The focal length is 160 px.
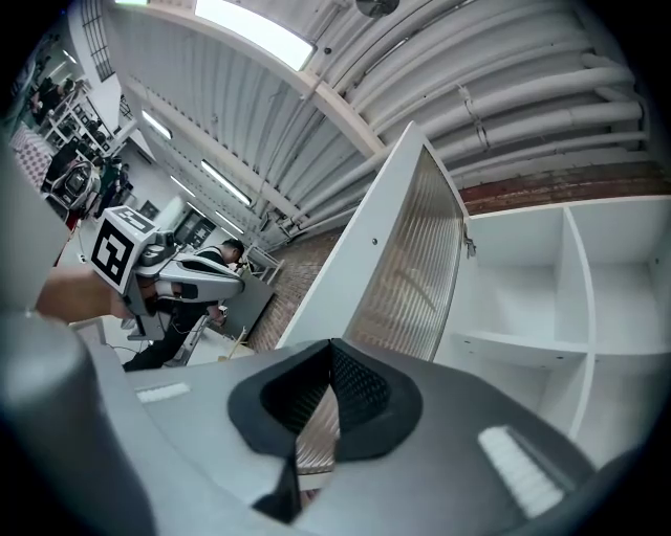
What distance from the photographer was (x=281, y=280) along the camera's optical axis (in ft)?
7.806

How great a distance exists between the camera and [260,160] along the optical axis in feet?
6.589

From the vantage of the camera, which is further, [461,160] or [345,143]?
[345,143]

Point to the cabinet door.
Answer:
[404,262]

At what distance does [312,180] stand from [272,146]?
706 millimetres

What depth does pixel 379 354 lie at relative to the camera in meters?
0.081

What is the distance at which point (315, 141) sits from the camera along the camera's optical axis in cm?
141.1

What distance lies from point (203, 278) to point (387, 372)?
19.7cm

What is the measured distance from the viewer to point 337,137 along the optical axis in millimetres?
1270

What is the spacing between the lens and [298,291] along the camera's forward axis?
167.2 cm

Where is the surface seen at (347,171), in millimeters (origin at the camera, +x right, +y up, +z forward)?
(153, 1012, 1577)

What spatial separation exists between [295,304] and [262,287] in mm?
814

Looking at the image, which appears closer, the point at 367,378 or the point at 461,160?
the point at 367,378

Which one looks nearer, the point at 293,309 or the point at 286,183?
the point at 293,309

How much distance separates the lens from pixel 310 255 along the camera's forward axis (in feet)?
6.690

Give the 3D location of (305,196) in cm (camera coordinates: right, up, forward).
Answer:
(-43.1, 105.3, 232.8)

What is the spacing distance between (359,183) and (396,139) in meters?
0.488

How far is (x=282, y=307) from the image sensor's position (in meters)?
1.732
